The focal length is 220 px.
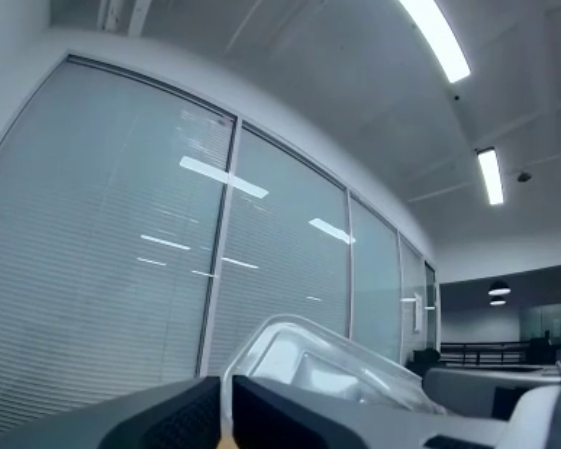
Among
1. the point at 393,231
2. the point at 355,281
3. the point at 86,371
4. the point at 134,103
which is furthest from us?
the point at 393,231

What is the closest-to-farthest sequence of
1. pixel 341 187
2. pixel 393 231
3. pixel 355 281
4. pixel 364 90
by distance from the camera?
pixel 355 281 → pixel 341 187 → pixel 364 90 → pixel 393 231

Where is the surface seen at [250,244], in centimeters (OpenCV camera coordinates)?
(-14.8, 9.4, 107.9)

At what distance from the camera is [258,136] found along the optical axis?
4.551 feet

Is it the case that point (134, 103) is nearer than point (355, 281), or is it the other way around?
point (134, 103)

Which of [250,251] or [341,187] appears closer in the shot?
[250,251]

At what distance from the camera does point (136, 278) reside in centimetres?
67.2

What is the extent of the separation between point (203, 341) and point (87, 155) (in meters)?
0.920

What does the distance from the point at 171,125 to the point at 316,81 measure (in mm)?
1649

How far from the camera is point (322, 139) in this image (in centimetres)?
191.6

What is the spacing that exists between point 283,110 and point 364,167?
1.141 metres

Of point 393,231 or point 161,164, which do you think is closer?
point 161,164

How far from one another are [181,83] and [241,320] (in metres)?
1.320

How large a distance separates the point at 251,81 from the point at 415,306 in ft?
9.680

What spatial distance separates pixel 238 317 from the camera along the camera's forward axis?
2.984 ft

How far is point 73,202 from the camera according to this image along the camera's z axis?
593 millimetres

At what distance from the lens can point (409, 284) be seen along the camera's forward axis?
8.305 feet

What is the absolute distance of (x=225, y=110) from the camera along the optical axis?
124.3cm

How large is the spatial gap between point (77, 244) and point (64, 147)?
0.429m

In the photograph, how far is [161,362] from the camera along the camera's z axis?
0.625m

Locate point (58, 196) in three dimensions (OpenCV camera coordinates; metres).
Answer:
(-0.789, -0.155, 0.560)

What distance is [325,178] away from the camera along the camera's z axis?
1756mm

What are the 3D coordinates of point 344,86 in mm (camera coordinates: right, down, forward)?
(650, -1334, 2071)
